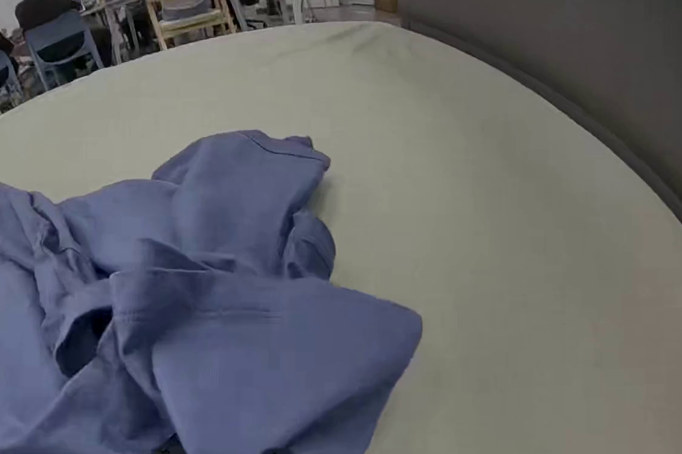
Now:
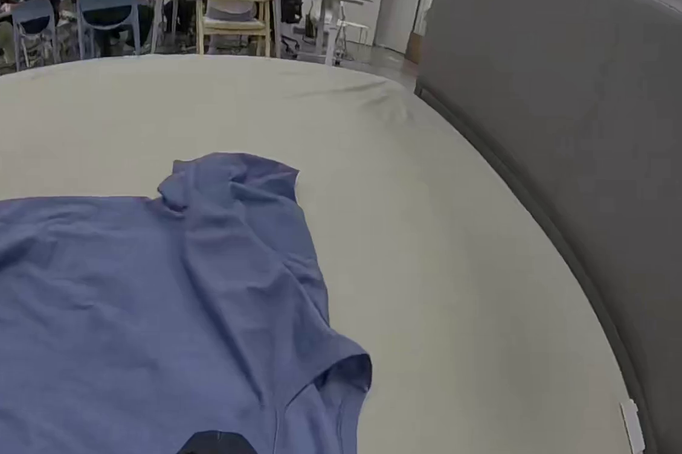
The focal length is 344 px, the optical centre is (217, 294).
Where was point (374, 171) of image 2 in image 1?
[396, 121]
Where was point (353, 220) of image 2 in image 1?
[393, 200]
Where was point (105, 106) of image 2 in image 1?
[50, 140]
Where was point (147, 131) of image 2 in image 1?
[92, 154]
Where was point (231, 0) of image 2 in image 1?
out of view
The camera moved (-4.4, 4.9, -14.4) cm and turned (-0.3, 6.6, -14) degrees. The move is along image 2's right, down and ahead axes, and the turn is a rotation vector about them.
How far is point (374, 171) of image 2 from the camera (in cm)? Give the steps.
In image 1: (396, 121)
Lens distortion: too large to triangulate
Estimated depth ≈ 48.7 cm
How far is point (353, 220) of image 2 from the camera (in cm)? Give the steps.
In image 1: (393, 200)
Lens distortion: too large to triangulate
Estimated depth ≈ 40.2 cm
